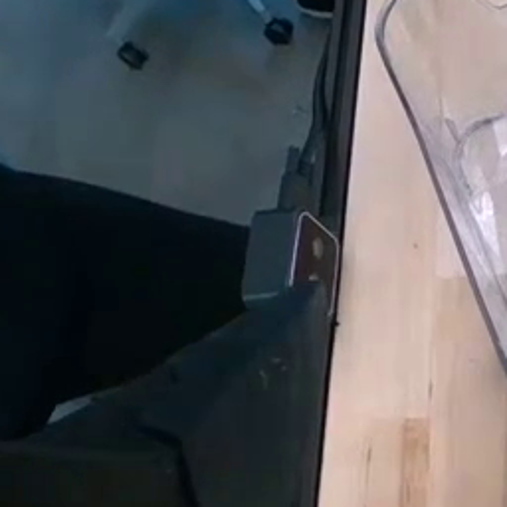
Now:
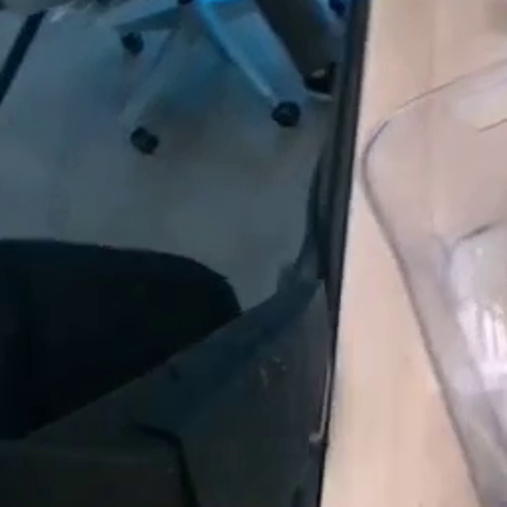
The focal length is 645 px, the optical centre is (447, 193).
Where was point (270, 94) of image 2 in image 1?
[262, 9]
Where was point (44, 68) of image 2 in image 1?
out of view
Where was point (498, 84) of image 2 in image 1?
out of view
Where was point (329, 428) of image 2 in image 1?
[338, 307]
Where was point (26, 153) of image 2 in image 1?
[11, 67]
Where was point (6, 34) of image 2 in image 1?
out of view
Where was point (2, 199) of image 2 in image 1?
out of view
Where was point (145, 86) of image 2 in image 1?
out of view
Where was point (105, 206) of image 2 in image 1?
[95, 123]
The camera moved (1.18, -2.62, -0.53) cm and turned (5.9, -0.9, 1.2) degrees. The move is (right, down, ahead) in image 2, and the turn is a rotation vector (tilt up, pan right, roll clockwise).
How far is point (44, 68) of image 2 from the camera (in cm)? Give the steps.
In image 1: out of view, so can't triangulate
Estimated depth: about 198.8 cm
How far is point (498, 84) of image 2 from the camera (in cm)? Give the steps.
In image 1: out of view, so can't triangulate
Estimated depth: about 30.1 cm
